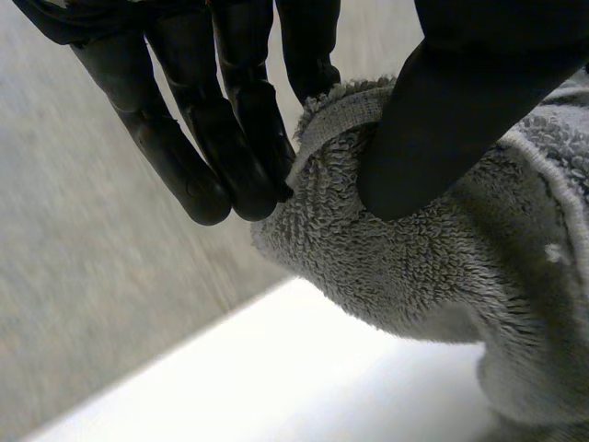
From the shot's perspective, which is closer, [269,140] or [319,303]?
[269,140]

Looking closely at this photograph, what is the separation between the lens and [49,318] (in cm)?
54.2

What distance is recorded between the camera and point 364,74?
2.387ft

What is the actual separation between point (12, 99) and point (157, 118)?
0.507 metres

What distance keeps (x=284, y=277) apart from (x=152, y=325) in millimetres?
245

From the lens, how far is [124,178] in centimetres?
55.4

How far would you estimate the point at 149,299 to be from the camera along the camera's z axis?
0.597m

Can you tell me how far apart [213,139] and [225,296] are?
1.850 ft

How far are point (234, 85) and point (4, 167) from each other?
0.516 metres

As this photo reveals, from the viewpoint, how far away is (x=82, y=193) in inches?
20.99

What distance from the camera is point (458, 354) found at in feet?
1.117

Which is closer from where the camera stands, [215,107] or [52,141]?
[215,107]

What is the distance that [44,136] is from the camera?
50.2cm

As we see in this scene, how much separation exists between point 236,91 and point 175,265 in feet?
1.701

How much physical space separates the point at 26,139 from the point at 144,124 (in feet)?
1.648

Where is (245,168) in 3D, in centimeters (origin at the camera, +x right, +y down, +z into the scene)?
(-1.7, -1.9, 12.1)

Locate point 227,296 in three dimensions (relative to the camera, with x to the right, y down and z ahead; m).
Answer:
(-0.122, 0.130, 0.654)

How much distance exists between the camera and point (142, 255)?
1.908ft

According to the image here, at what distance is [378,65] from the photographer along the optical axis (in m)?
0.733

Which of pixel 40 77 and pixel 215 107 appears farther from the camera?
pixel 40 77

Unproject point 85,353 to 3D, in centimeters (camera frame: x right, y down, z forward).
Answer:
(-33.4, 20.5, 56.8)
